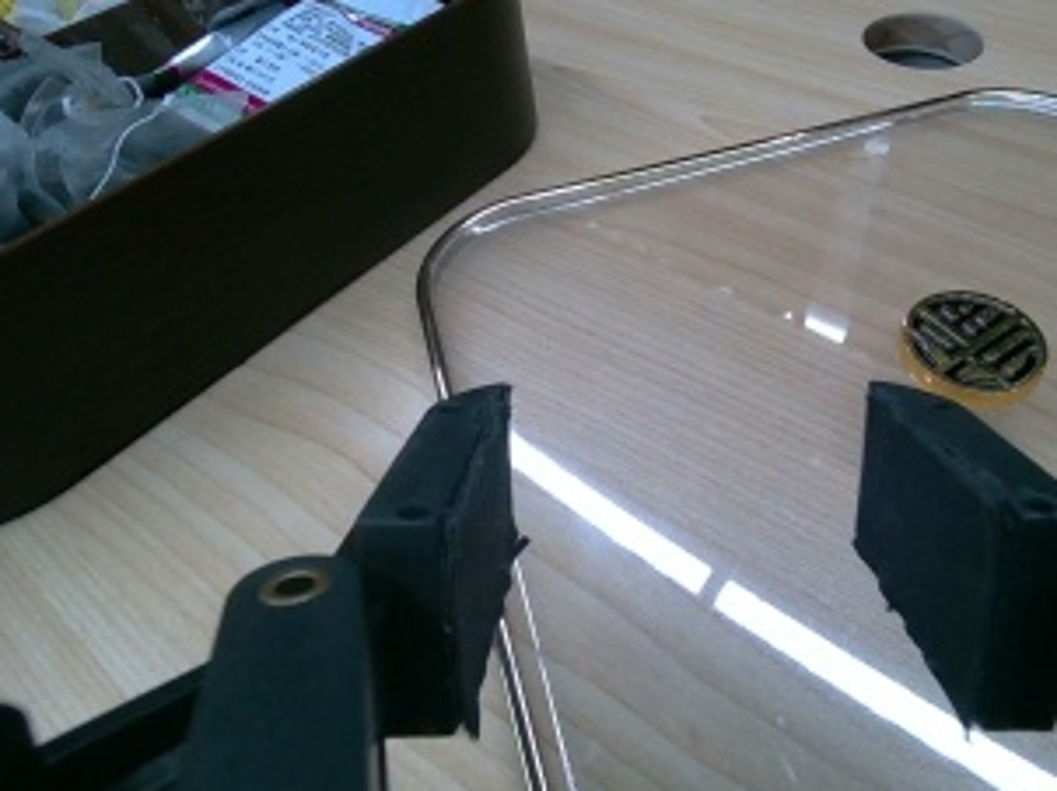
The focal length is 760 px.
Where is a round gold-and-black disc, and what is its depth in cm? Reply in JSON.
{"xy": [974, 355], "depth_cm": 17.6}
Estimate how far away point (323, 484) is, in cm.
19.8
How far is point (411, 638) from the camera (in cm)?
7.0
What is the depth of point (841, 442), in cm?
19.7
